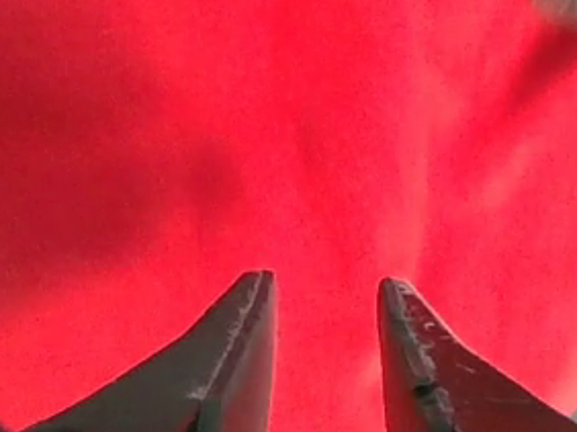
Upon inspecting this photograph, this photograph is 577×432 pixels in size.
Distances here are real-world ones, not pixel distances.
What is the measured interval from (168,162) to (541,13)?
128mm

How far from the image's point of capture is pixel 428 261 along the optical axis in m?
0.226

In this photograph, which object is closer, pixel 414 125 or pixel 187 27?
pixel 187 27

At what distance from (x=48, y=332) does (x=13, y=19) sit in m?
0.061

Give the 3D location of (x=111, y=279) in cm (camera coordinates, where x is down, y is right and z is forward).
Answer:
(1.3, -3.6, 16.8)

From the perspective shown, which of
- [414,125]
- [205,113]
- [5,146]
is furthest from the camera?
[414,125]

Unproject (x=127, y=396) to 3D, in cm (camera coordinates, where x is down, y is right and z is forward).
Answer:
(2.0, -1.8, 8.9)

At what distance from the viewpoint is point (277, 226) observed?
0.624 ft

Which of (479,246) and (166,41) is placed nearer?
(166,41)

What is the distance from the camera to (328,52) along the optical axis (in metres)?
0.186

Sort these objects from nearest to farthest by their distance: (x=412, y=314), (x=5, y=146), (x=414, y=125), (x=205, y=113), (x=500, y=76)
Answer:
(x=412, y=314)
(x=5, y=146)
(x=205, y=113)
(x=414, y=125)
(x=500, y=76)

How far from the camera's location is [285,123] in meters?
0.185

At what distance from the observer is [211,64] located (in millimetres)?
170

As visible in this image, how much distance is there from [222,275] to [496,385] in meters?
0.101

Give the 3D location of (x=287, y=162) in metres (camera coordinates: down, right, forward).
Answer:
(-0.013, 0.000, 0.187)

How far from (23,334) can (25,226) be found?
0.022 metres

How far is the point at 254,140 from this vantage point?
18.1 centimetres

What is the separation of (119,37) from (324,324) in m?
0.088

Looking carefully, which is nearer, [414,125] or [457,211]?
[414,125]

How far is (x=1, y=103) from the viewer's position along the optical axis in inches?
5.82

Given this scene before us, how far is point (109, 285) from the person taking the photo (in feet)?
0.550

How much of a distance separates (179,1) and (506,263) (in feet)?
0.462

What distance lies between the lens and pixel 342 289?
7.98 inches
